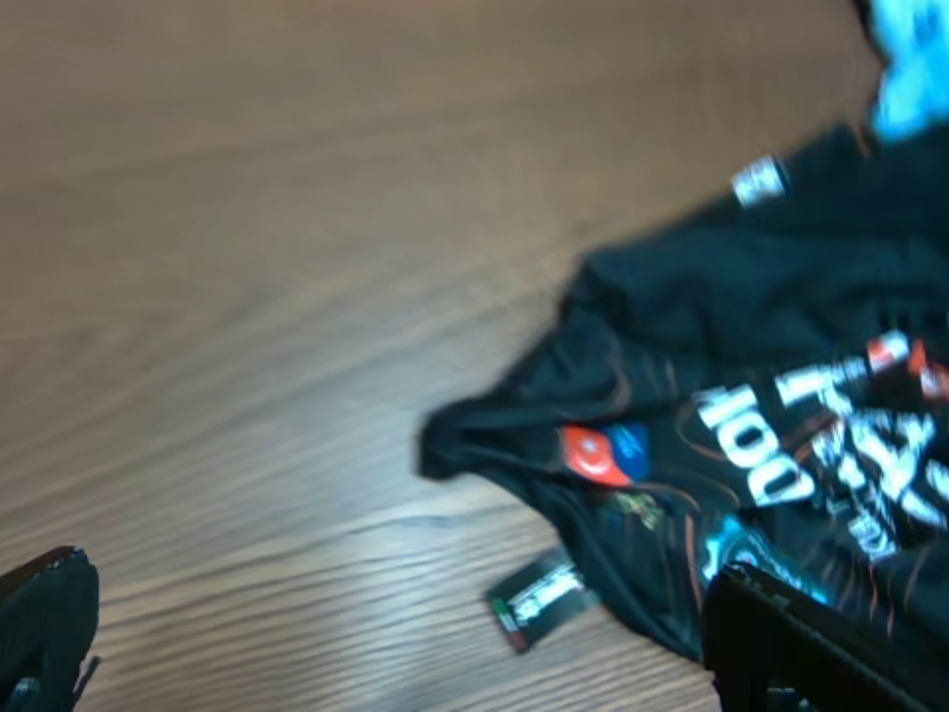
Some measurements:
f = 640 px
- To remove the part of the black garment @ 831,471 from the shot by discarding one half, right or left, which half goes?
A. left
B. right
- B.
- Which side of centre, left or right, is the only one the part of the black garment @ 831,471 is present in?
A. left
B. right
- B.
